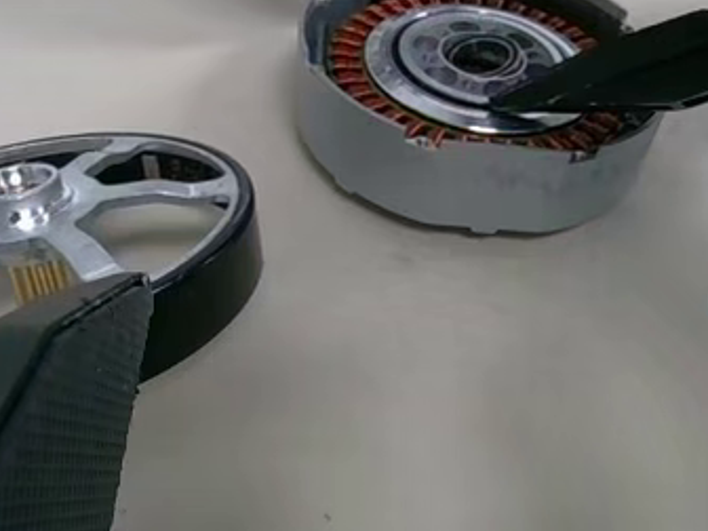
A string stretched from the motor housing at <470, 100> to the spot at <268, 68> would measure 7 cm.
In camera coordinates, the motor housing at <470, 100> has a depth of 19 cm.
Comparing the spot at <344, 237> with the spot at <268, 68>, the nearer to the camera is the spot at <344, 237>.
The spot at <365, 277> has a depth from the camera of 18 cm.
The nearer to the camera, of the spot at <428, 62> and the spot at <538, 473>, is the spot at <538, 473>.
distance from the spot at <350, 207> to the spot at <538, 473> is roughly 8 cm
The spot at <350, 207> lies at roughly 20 cm from the camera.
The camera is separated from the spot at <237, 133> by 21 cm.
